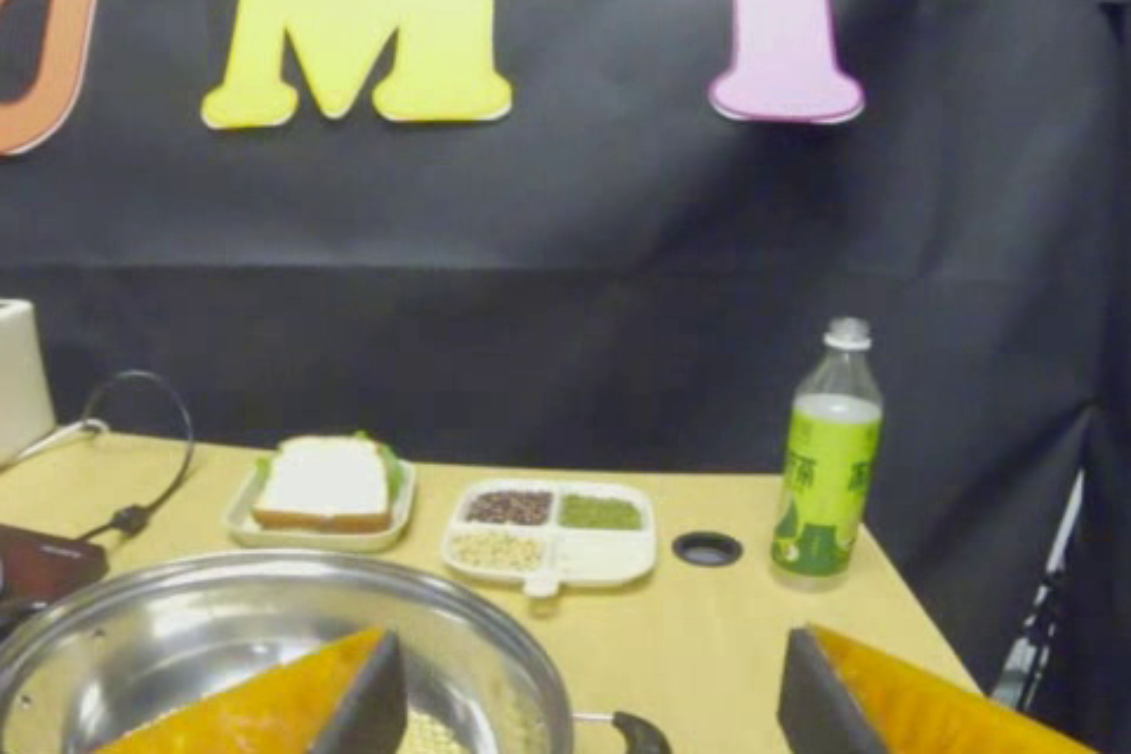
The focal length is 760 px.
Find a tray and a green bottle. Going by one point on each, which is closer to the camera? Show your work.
Tray: at (578, 554), depth ≈ 53.3 cm
Green bottle: at (830, 444), depth ≈ 47.5 cm
Depths: 47.5 < 53.3
Closer: green bottle
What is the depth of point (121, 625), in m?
0.322
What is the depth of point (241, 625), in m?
0.358
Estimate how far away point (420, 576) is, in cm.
38.1
